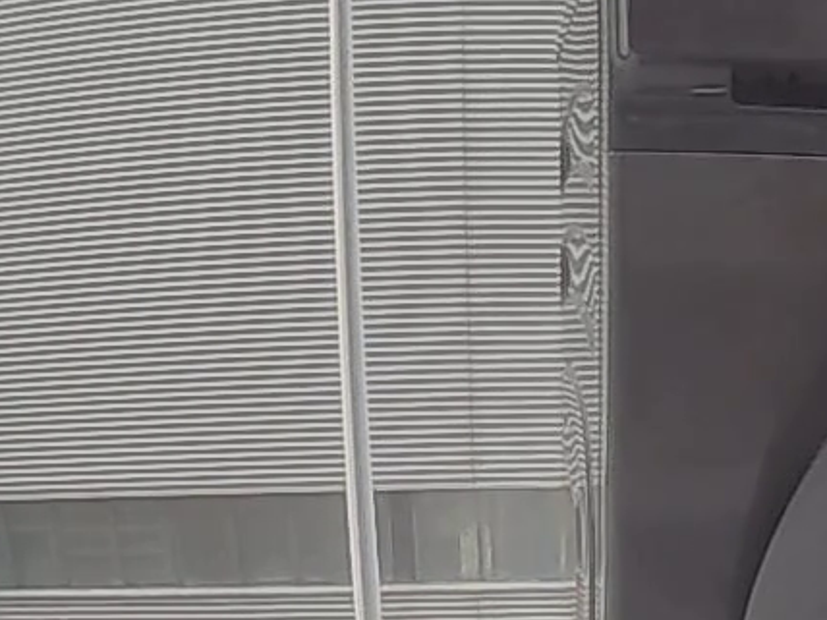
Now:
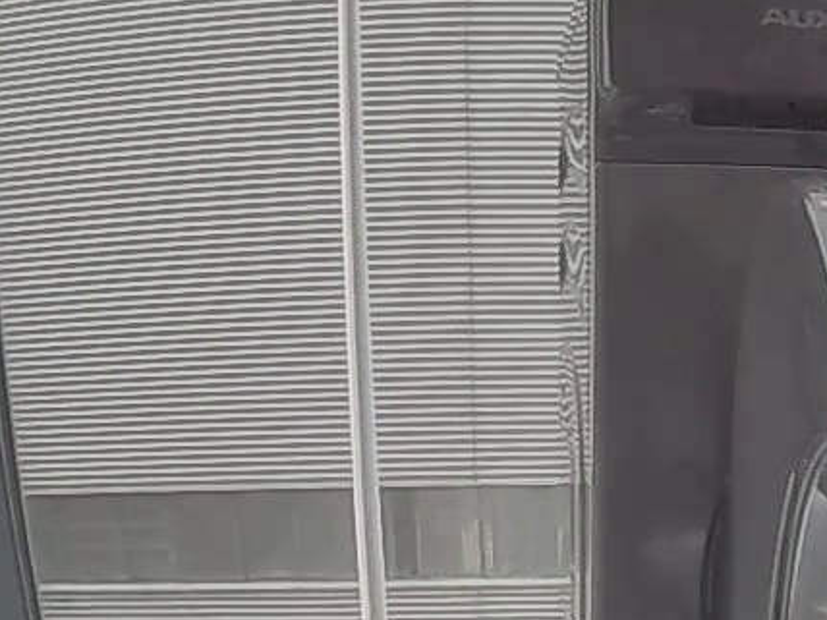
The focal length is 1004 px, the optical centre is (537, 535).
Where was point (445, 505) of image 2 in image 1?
[442, 508]
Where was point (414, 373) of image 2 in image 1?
[403, 392]
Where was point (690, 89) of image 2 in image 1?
[730, 59]
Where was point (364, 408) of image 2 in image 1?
[348, 430]
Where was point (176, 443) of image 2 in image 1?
[144, 468]
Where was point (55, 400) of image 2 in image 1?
[13, 422]
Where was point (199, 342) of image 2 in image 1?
[168, 359]
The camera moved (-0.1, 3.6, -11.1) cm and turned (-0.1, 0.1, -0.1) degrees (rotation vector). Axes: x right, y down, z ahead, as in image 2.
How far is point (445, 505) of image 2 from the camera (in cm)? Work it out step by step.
Match in image 1: (442, 508)
Lens distortion: small
With the camera's turn undone = (442, 508) rotated by (0.1, -0.1, 0.1) degrees = (440, 506)
Parallax in x = 440 - 445 = -5 px, too small to triangulate
Estimated depth ≈ 126.2 cm
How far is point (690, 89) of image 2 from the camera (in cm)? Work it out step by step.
Match in image 1: (730, 59)
Lens distortion: too large to triangulate
Estimated depth ≈ 49.7 cm
